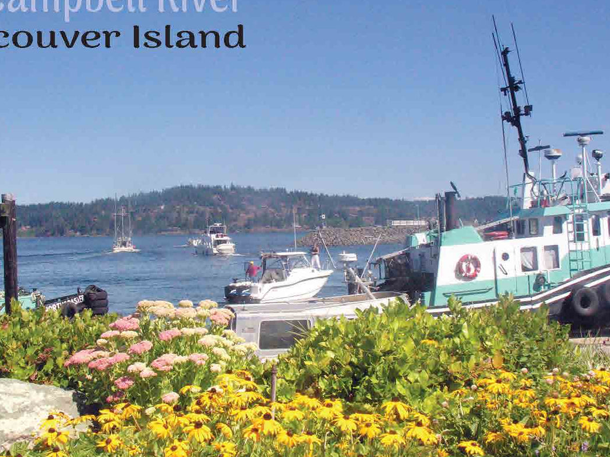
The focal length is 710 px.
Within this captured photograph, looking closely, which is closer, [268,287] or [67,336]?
[67,336]

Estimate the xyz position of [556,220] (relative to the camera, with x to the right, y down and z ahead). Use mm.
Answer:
(7669, -258, 21853)

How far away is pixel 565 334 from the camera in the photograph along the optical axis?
342 inches

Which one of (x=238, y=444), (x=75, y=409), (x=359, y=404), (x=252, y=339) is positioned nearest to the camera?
(x=238, y=444)

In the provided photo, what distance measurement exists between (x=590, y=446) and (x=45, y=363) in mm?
5826

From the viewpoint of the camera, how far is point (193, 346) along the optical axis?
7166 millimetres

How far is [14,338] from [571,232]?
1813 centimetres

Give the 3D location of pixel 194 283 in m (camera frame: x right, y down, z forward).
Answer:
(-10.24, 5.12, 66.16)

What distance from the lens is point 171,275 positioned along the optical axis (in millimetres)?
77691

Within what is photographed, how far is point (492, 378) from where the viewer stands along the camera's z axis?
5603 millimetres

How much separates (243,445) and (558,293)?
18272 mm

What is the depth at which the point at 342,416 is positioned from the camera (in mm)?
4387

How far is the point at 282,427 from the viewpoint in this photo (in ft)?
13.9

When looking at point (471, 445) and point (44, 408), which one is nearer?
point (471, 445)

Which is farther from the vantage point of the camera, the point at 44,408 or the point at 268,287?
the point at 268,287

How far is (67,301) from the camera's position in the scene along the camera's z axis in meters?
29.0

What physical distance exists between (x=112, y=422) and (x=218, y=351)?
2.52 m

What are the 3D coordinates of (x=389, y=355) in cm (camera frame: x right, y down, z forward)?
(78, 118, 663)

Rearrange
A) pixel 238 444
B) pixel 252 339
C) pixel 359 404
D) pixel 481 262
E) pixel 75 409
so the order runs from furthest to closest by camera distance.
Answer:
1. pixel 481 262
2. pixel 252 339
3. pixel 75 409
4. pixel 359 404
5. pixel 238 444

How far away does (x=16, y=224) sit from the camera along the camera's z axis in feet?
42.5

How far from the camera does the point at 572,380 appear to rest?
5.97 metres

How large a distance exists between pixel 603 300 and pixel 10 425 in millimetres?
18193

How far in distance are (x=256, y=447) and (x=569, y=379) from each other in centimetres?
303
